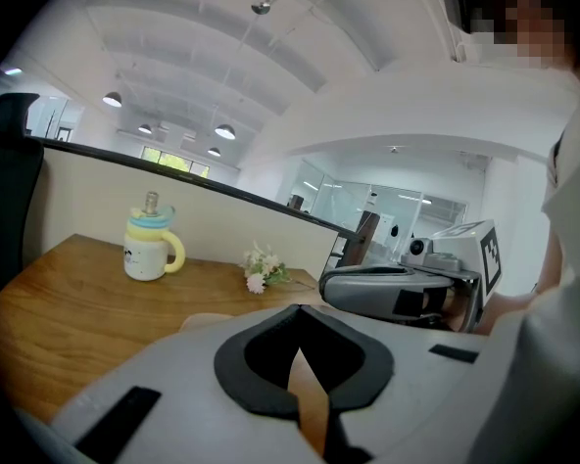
Would you say pixel (222, 123) lies more than 300 cm from where the camera is?
Yes.

Along the viewing direction, how far away is pixel (190, 134)? (Unit: centimeters)
427 cm.

Looking at this photo, what's the depth of pixel (256, 276)? (Unit: centimeters)
44 cm.

In terms of distance to the camera, which is greater: pixel (219, 165) or pixel (406, 239)?
Pixel (219, 165).

Find the distance between pixel (227, 309) and the camera. (Unit: centimeters)
33 cm.

